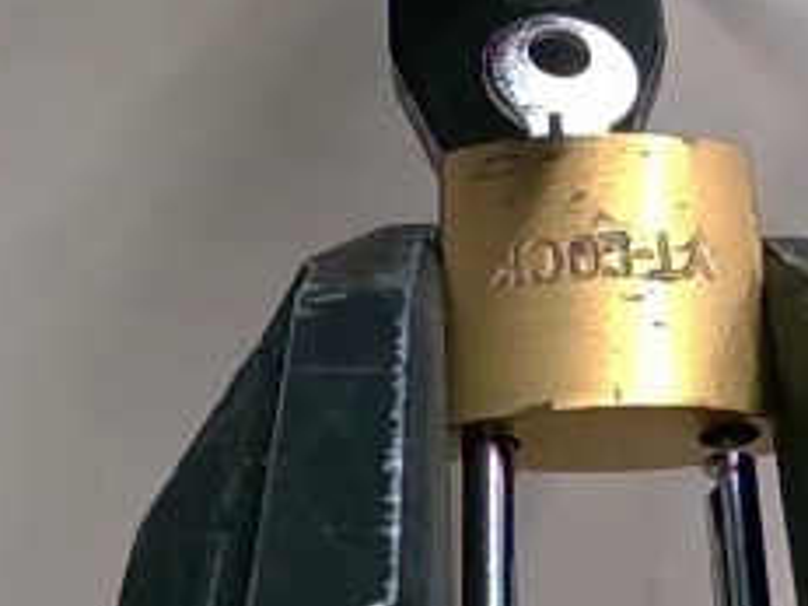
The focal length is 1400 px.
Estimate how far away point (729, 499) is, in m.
0.100
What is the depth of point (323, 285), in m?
0.091
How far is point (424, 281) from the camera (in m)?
0.096
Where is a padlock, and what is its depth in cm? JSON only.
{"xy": [599, 299], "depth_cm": 9.7}
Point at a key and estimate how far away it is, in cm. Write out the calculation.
Position in the image: (561, 85)
Edges: (484, 75), (638, 75)
Span in pixels = 638 - 484 = 154 px
True span ~ 1.3 cm
Distance from the camera = focal length * true span / span in pixels = 1400 * 1.3 / 154 = 11.8 cm
